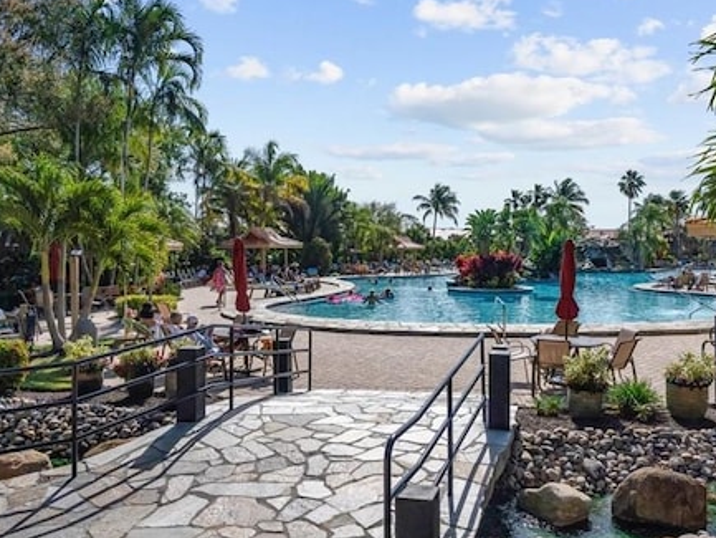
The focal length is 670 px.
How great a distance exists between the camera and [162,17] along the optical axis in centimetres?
2201

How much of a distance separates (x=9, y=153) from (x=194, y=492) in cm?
1495

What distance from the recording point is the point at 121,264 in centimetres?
1791

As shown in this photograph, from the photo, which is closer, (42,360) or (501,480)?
(501,480)

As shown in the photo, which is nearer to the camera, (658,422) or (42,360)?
(658,422)

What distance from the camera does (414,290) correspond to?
3639 centimetres

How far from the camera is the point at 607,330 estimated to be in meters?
15.3

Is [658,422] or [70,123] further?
[70,123]

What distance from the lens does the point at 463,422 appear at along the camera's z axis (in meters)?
7.03

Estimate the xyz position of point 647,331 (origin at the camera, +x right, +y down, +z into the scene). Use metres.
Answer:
(6.73, 1.46, 15.03)

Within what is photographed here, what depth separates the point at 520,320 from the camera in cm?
2276

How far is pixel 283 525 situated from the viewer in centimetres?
465

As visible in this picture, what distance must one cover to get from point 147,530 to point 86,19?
62.4 feet

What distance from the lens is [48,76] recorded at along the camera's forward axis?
51.1 ft

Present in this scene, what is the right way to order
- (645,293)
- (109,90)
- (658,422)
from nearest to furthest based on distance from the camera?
(658,422), (109,90), (645,293)

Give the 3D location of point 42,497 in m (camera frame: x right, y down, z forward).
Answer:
(-2.37, 1.72, 5.26)

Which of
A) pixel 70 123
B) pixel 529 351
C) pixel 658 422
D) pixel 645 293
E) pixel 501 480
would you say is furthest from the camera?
pixel 645 293

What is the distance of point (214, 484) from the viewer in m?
5.43

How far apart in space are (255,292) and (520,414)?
23.6 m

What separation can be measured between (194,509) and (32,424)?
623cm

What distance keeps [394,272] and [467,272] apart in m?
16.7

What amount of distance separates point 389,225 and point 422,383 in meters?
49.8

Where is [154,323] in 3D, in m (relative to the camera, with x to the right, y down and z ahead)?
(-3.74, 1.01, 12.67)
